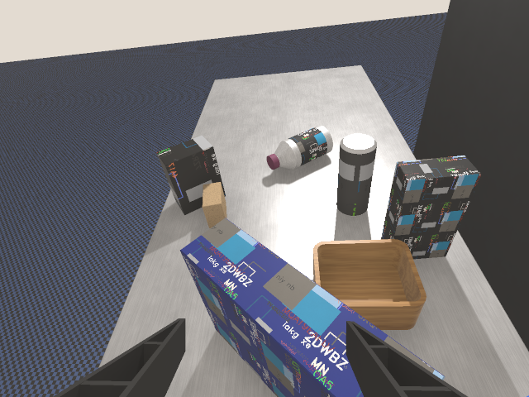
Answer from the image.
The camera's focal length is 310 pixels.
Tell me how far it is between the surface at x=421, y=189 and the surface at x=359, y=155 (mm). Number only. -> 107
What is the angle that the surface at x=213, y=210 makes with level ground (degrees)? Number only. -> 90
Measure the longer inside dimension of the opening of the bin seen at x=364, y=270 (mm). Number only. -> 111
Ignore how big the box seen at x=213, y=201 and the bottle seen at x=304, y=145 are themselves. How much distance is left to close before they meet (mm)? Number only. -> 115
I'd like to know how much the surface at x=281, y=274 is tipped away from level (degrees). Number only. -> 0
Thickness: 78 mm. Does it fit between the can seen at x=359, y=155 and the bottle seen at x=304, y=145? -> Yes
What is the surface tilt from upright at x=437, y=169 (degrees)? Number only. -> 90
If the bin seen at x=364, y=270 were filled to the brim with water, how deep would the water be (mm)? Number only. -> 51
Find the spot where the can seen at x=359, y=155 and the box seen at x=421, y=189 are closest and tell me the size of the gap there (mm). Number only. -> 59
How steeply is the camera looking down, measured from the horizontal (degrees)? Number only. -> 41
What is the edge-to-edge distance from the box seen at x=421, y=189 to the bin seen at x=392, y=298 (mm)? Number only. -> 6
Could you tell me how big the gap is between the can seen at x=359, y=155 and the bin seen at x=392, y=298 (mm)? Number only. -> 97
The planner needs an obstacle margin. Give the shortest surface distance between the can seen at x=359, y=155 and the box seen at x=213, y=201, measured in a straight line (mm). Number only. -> 195
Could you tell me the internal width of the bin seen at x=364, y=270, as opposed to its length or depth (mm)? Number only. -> 86
